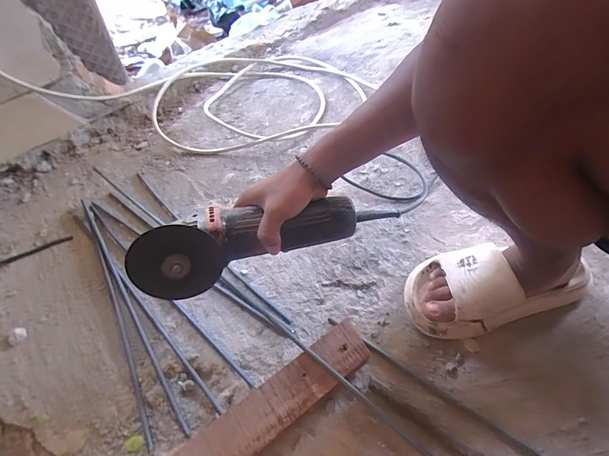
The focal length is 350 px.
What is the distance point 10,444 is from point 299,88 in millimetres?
810

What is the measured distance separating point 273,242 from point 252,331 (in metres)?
0.164

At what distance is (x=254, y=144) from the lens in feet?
2.408

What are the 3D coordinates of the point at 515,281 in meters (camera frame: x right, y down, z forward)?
(0.276, 0.070, 0.442)

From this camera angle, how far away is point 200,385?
47.8cm

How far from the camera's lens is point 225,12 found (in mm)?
1197

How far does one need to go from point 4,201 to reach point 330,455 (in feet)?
2.441

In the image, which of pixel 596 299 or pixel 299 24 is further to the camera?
pixel 299 24

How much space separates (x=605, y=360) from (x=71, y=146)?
40.08 inches

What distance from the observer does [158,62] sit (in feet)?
3.081

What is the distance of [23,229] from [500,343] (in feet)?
2.672

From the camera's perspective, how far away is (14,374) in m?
0.507

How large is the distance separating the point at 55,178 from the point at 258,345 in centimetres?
57.4

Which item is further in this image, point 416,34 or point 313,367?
point 416,34

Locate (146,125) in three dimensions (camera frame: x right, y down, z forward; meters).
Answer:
(-0.372, -0.245, 0.843)

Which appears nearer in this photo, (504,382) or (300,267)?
(504,382)

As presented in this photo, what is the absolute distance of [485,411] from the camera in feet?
1.371

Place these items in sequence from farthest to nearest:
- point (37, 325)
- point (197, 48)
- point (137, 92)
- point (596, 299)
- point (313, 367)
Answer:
point (197, 48), point (137, 92), point (37, 325), point (596, 299), point (313, 367)

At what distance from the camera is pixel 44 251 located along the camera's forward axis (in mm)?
627

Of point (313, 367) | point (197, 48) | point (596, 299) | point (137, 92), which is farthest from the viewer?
point (197, 48)

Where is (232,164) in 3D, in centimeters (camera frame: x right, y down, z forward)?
(-14.3, -13.0, 71.4)

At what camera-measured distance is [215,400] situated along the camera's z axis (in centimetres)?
46.6

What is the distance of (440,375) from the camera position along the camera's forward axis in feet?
1.471
